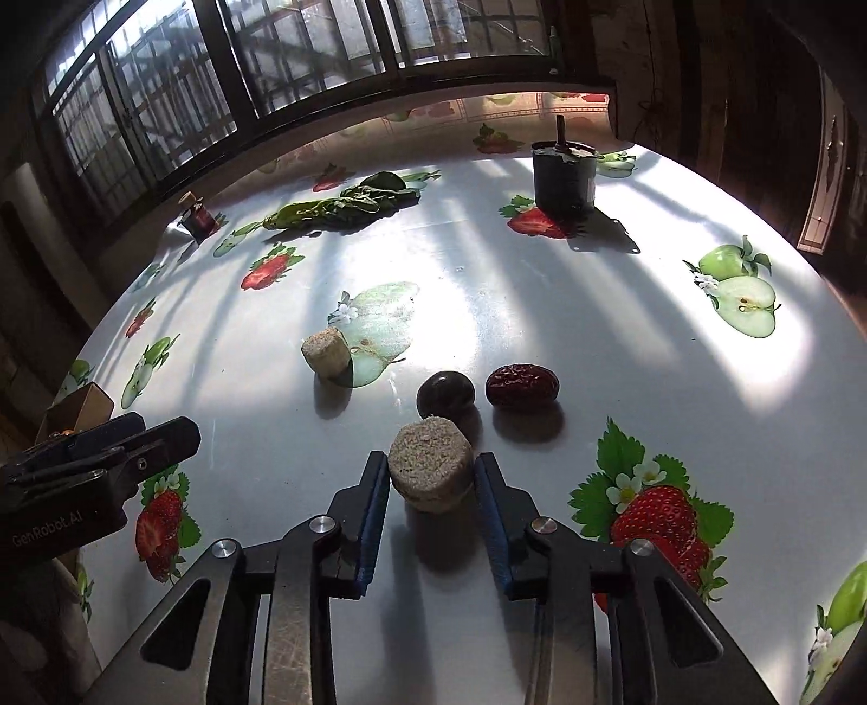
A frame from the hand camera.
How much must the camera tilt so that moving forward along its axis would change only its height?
43°
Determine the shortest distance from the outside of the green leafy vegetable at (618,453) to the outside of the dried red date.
3 centimetres
